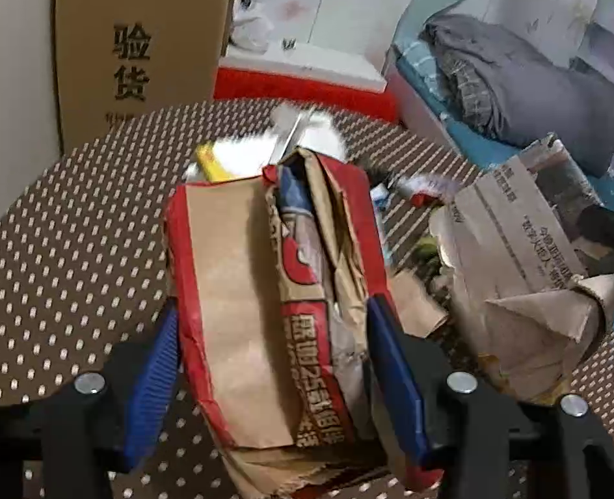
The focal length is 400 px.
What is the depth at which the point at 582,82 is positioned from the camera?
1324 mm

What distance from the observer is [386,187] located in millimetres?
375

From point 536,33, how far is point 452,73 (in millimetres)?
930

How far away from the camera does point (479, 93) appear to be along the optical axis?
1.220 metres

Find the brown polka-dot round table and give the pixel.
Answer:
[62,270]

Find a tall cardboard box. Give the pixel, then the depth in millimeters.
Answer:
[140, 30], 828 millimeters

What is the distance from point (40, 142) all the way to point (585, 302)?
1172mm

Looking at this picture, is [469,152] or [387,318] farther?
[469,152]

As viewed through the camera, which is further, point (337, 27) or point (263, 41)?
point (337, 27)

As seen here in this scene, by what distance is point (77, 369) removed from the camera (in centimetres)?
19.2

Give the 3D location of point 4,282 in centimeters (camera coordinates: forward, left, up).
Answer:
(20.7, 19.6, -2.8)

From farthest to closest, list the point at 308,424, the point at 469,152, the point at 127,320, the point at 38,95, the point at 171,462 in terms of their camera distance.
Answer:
the point at 469,152
the point at 38,95
the point at 127,320
the point at 171,462
the point at 308,424

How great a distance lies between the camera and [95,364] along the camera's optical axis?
19.7 cm

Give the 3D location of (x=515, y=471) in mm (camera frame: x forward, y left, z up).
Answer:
(215, -143, -154)

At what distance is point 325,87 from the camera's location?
1418 millimetres

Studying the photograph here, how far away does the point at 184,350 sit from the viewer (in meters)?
0.103

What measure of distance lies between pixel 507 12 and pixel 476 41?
0.501 m

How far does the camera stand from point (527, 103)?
122.3 cm

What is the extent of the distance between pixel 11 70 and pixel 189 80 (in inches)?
19.01
